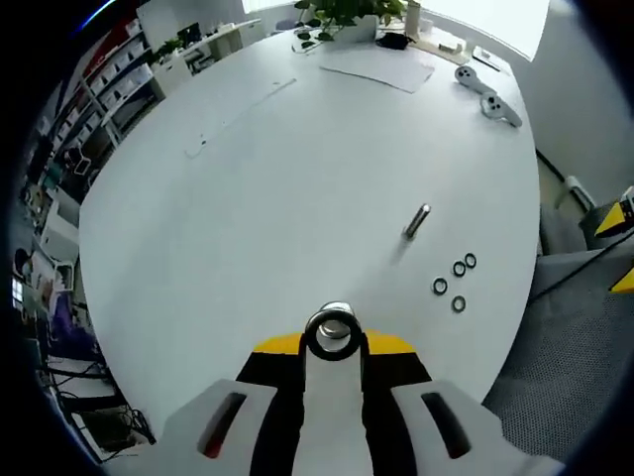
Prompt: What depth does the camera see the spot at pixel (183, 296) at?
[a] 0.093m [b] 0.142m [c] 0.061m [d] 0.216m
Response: d

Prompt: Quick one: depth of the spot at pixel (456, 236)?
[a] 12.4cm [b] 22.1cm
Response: b

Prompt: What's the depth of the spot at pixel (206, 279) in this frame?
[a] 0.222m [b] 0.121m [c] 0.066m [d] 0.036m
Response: a

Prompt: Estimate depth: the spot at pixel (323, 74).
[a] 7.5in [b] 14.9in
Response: b

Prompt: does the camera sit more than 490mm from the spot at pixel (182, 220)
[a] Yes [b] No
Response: b

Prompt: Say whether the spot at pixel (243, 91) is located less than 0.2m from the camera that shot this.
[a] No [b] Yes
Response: a

